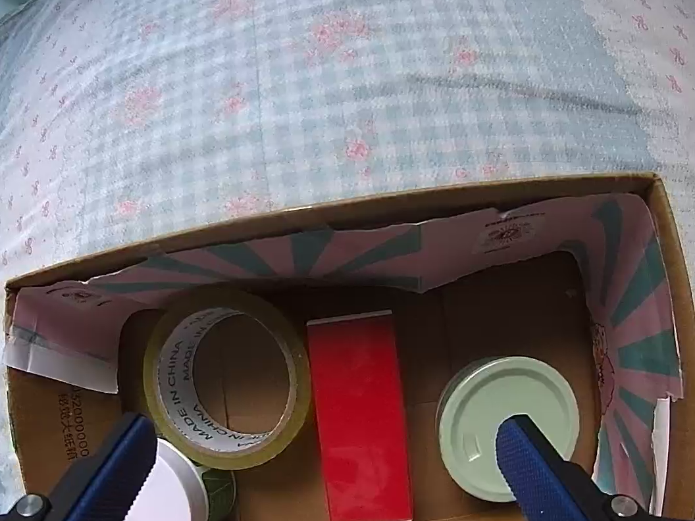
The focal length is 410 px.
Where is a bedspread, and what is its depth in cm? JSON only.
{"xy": [323, 72], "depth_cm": 24.2}
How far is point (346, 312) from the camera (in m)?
0.223
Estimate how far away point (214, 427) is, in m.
0.227
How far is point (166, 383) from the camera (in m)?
0.212
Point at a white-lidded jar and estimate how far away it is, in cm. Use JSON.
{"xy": [165, 496], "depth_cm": 18.2}
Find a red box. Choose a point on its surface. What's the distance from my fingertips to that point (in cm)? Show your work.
Where the fingertips would meet: pixel (327, 416), depth ≈ 12.9 cm
Red box: pixel (362, 421), depth ≈ 18.2 cm
Forward = object depth - fingertip depth = 18.2 - 12.9 = 5.3 cm
Right of the fingertips ≈ 1.7 cm
Down from the fingertips ≈ 1.7 cm
Total distance = √(forward² + right² + down²) = √(5.3² + 1.7² + 1.7²) = 5.8 cm
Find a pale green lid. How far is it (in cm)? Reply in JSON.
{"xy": [491, 403], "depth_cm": 16.7}
